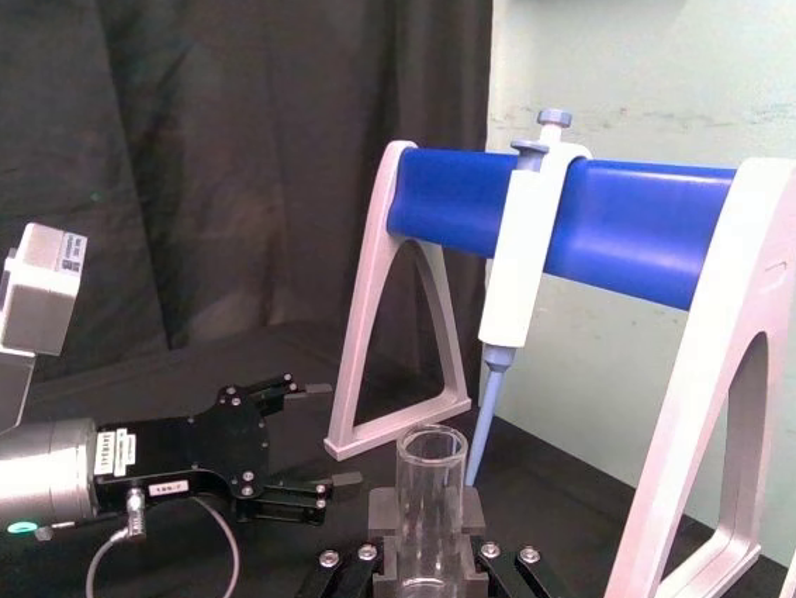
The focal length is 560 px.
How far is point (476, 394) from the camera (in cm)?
94.5
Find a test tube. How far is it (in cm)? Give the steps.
Location: (431, 449)
Opposite edges: (398, 521), (461, 521)
Apparent span = 461 − 398 = 63 px
True span ≈ 1.6 cm
Depth = focal length × true span / apparent span = 560 × 1.6 / 63 = 14.2 cm
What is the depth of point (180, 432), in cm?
33.8
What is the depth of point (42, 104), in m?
0.578
